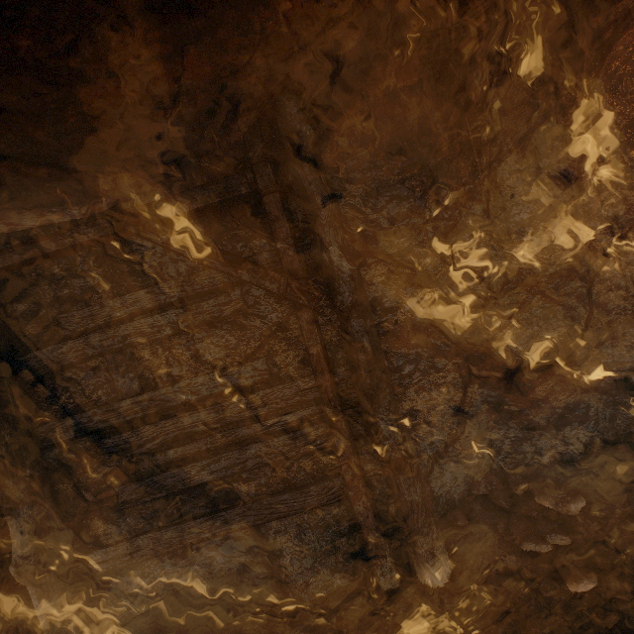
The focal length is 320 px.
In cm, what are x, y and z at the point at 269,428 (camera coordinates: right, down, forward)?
(-46, 110, 312)

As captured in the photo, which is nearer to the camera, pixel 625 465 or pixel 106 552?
pixel 106 552

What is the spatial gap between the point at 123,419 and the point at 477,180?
165 inches

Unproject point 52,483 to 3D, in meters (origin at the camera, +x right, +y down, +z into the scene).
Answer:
(-2.82, 1.78, 3.37)

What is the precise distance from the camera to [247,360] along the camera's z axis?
3.38m

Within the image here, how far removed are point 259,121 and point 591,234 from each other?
3.80 meters

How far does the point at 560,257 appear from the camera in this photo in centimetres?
339

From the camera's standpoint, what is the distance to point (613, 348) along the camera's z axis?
390cm

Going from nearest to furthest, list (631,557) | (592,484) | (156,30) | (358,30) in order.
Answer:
(156,30) < (358,30) < (631,557) < (592,484)

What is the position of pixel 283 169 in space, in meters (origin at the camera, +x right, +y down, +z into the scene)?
(-0.33, -1.47, 3.17)

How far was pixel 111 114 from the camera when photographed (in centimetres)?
242

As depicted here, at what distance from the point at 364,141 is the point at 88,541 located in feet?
17.8

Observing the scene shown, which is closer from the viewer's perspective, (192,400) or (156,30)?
(156,30)

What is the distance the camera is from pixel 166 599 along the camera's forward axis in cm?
369

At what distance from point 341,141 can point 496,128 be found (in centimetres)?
158

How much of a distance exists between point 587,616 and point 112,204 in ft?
18.7

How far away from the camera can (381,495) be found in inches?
137

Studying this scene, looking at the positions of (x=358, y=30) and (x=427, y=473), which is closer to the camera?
(x=358, y=30)

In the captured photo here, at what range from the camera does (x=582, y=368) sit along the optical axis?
3768 millimetres

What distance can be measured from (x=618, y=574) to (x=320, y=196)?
3.94 m

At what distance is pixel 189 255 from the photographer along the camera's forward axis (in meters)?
2.74

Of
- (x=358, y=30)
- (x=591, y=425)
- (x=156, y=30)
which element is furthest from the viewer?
(x=591, y=425)

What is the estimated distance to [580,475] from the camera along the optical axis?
3629mm
